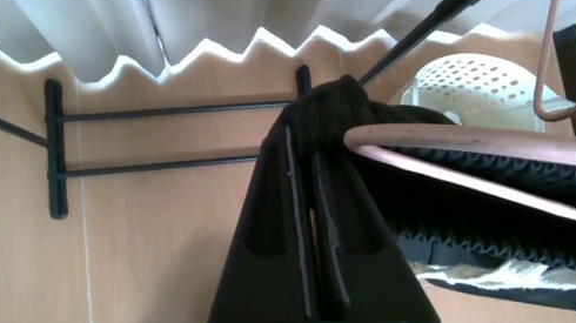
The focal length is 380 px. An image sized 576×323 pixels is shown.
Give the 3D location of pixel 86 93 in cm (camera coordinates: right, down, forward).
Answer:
(-58.4, -19.8, 107.9)

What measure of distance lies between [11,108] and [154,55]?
0.44m

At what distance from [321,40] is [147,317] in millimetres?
981

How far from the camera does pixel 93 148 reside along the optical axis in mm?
1064

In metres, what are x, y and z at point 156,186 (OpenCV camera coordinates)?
(-0.377, 0.070, 1.086)

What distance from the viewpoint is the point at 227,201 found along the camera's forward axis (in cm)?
111.8

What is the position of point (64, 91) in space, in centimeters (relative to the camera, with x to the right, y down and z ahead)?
(-64.4, -20.3, 106.7)

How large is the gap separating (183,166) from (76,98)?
1.194 ft

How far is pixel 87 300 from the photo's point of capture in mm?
1006

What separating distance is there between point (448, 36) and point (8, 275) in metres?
1.50

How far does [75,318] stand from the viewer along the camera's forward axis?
99.3 cm

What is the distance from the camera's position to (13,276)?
0.98 metres

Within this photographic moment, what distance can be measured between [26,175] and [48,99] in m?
0.22

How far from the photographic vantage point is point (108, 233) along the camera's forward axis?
1043mm

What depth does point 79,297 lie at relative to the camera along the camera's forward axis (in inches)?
39.51

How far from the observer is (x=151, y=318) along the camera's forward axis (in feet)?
3.37

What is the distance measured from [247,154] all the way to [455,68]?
0.63 metres

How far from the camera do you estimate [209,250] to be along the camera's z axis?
108.7 centimetres
